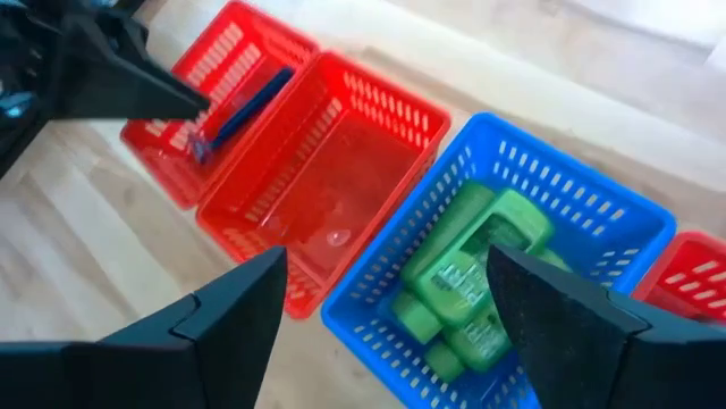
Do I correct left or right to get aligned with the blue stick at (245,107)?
left
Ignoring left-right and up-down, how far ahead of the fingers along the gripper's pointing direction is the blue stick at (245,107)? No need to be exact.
Something like 25 centimeters.
